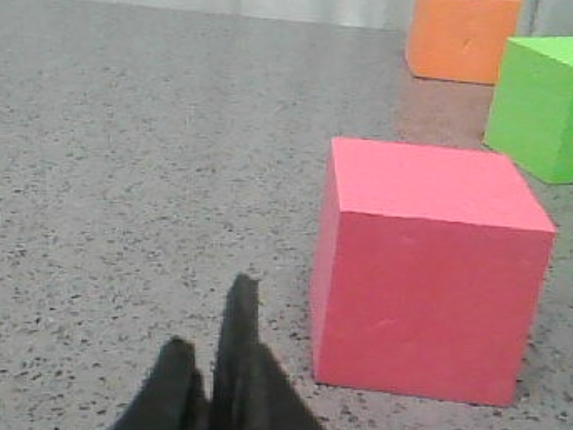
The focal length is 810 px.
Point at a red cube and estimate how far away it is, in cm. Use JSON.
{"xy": [435, 235], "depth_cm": 23.0}
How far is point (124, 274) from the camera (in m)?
0.30
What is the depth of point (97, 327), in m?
0.27
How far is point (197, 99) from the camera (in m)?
0.51
